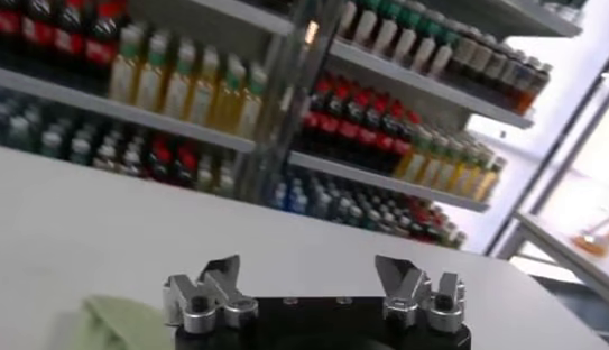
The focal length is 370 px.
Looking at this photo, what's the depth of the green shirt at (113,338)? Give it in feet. 1.0 ft
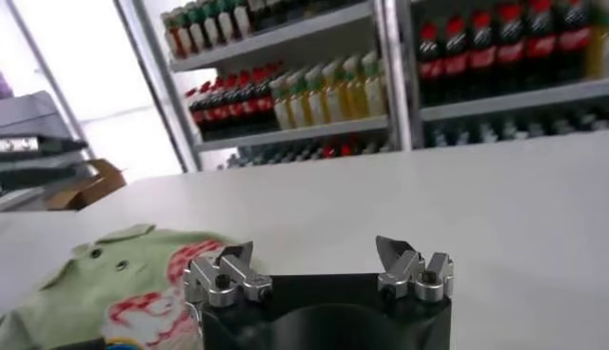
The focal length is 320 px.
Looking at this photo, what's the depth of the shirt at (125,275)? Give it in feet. 1.1 ft
